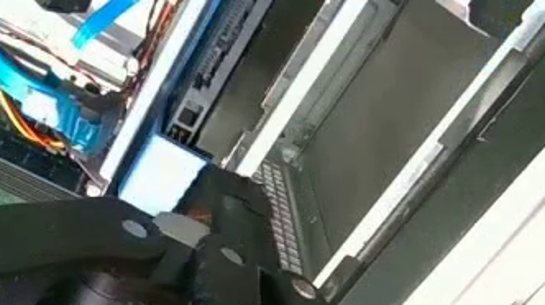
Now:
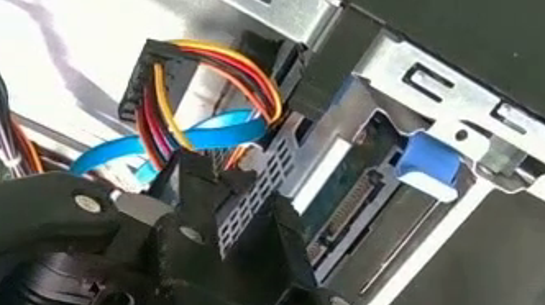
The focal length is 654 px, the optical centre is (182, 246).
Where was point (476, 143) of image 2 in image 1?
out of view
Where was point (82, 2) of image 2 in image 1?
out of view
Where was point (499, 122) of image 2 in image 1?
out of view
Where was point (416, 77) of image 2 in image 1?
out of view
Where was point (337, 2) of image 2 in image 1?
out of view
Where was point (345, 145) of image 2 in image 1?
out of view
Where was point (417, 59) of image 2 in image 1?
out of view
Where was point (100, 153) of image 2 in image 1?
out of view
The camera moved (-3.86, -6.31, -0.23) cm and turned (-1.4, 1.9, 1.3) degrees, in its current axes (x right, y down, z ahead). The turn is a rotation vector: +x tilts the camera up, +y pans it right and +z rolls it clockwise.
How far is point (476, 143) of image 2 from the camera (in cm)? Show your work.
Same point in image 1: out of view, so can't triangulate
Estimated depth: about 16.7 cm
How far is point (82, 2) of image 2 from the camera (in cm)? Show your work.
Same point in image 1: out of view, so can't triangulate
Estimated depth: about 30.1 cm
